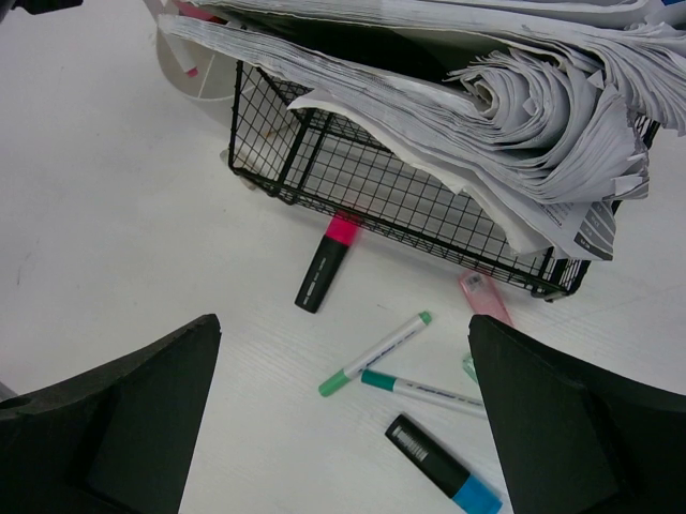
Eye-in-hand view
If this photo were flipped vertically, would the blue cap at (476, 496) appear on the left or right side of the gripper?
Right
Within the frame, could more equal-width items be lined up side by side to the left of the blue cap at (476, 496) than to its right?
Yes
